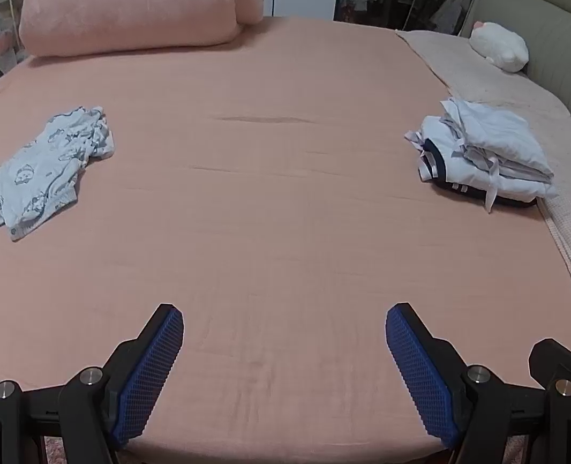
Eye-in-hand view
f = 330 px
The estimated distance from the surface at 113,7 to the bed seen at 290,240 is 87cm.
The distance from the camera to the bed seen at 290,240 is 39cm.
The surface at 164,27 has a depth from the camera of 76cm.
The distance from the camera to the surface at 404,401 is 27cm.
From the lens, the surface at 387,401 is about 27cm away.
